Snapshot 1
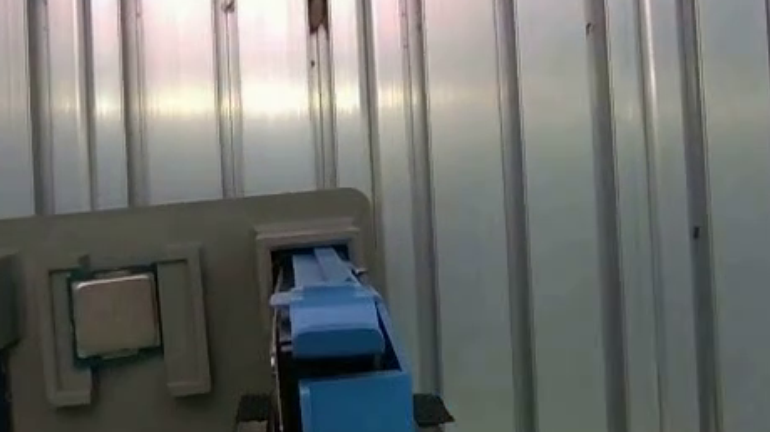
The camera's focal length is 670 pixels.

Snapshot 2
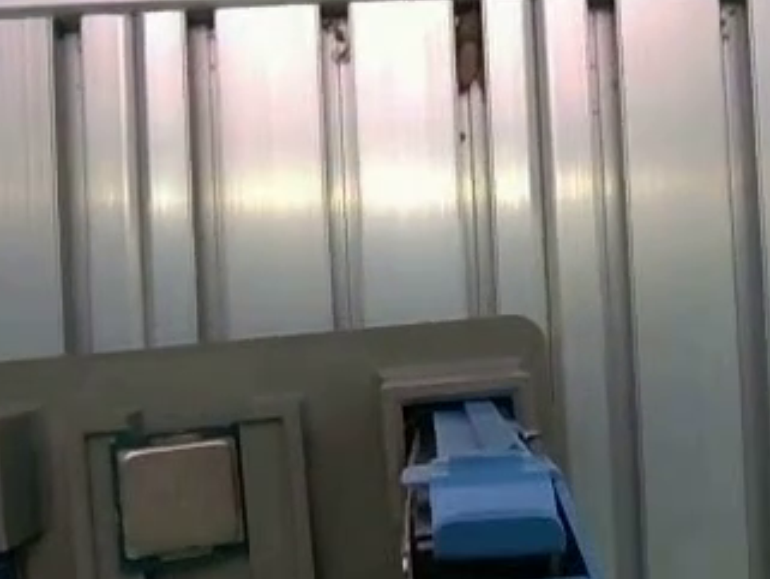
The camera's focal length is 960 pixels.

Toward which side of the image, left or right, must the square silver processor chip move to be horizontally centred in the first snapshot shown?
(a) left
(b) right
b

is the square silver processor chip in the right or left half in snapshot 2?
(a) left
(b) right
a

